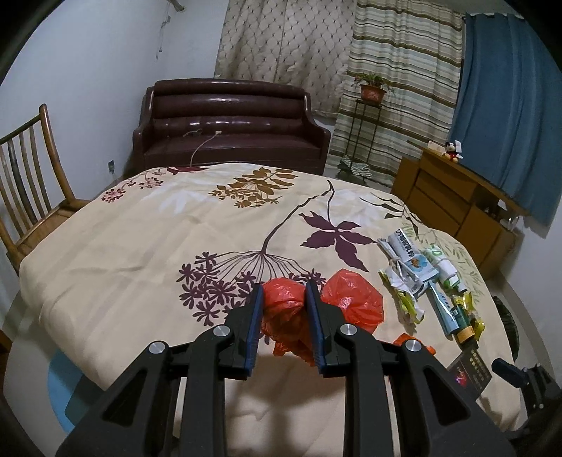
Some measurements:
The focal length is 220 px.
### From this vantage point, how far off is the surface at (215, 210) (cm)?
roughly 33.5 cm

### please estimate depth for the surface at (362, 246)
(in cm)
roughly 31.2 cm

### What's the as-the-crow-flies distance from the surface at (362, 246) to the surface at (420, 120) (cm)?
roughly 249.3 cm

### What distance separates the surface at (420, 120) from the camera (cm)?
roughly 184.5 cm

